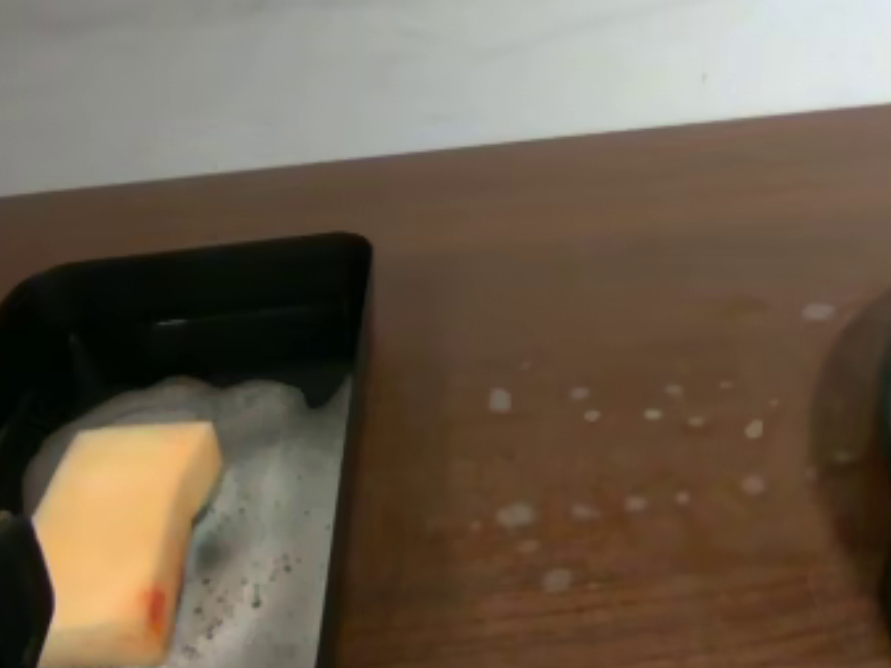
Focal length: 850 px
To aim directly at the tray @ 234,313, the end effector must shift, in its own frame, down.
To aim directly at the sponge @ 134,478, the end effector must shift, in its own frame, down.
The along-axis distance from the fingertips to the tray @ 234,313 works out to 30.6 cm.
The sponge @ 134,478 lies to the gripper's left.
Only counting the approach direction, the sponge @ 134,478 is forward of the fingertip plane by 16.8 cm.
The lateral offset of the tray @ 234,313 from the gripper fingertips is 12.0 cm left.
